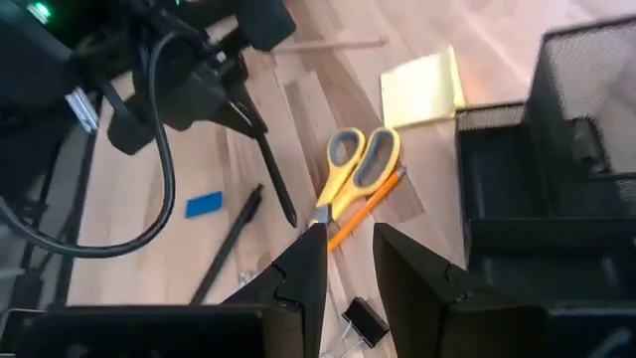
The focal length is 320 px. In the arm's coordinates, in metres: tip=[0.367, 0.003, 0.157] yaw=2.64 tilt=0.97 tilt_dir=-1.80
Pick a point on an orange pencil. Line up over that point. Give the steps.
Orange pencil: at (392, 182)
Spot straight below the gripper: (419, 312)
Offset right in the image ≈ -0.007 m
Offset up in the image ≈ 0.108 m
Image right, in the arm's axes = (cos(yaw), sin(yaw)) = (cos(2.64), sin(2.64)) = (-0.877, 0.481)
Image up, in the arm's axes = (-sin(yaw), cos(yaw)) = (-0.481, -0.877)
Move = offset right * image right + offset up * image up = -0.007 * (-0.877, 0.481) + 0.108 * (-0.481, -0.877) = (-0.046, -0.098) m
Target = tip + move = (0.367, 0.003) + (-0.046, -0.098) = (0.321, -0.095) m
Distance to move = sqrt((-0.046)^2 + (-0.098)^2) = 0.108 m
Lined up before the move (within 0.02 m)? 0.108 >= 0.02, so no
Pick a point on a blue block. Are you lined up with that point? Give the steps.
Blue block: at (202, 205)
Spot straight below the gripper: (419, 312)
Offset right in the image ≈ -0.214 m
Offset up in the image ≈ 0.121 m
Image right, in the arm's axes = (cos(yaw), sin(yaw)) = (cos(2.64), sin(2.64)) = (-0.877, 0.481)
Image up, in the arm's axes = (-sin(yaw), cos(yaw)) = (-0.481, -0.877)
Move = offset right * image right + offset up * image up = -0.214 * (-0.877, 0.481) + 0.121 * (-0.481, -0.877) = (0.129, -0.209) m
Target = tip + move = (0.367, 0.003) + (0.129, -0.209) = (0.496, -0.206) m
Distance to move = sqrt(0.129^2 + (-0.209)^2) = 0.246 m
Lined up (within 0.02 m)? 0.246 >= 0.02, so no
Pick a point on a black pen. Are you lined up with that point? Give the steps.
Black pen: at (250, 207)
Spot straight below the gripper: (419, 312)
Offset right in the image ≈ -0.149 m
Offset up in the image ≈ 0.108 m
Image right, in the arm's axes = (cos(yaw), sin(yaw)) = (cos(2.64), sin(2.64)) = (-0.877, 0.481)
Image up, in the arm's axes = (-sin(yaw), cos(yaw)) = (-0.481, -0.877)
Move = offset right * image right + offset up * image up = -0.149 * (-0.877, 0.481) + 0.108 * (-0.481, -0.877) = (0.079, -0.166) m
Target = tip + move = (0.367, 0.003) + (0.079, -0.166) = (0.446, -0.163) m
Distance to move = sqrt(0.079^2 + (-0.166)^2) = 0.184 m
Lined up (within 0.02 m)? 0.184 >= 0.02, so no
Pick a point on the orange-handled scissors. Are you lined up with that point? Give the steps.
Orange-handled scissors: at (350, 185)
Spot straight below the gripper: (419, 312)
Offset right in the image ≈ -0.044 m
Offset up in the image ≈ 0.109 m
Image right, in the arm's axes = (cos(yaw), sin(yaw)) = (cos(2.64), sin(2.64)) = (-0.877, 0.481)
Image up, in the arm's axes = (-sin(yaw), cos(yaw)) = (-0.481, -0.877)
Move = offset right * image right + offset up * image up = -0.044 * (-0.877, 0.481) + 0.109 * (-0.481, -0.877) = (-0.014, -0.117) m
Target = tip + move = (0.367, 0.003) + (-0.014, -0.117) = (0.353, -0.114) m
Distance to move = sqrt((-0.014)^2 + (-0.117)^2) = 0.118 m
Lined up (within 0.02 m)? 0.118 >= 0.02, so no
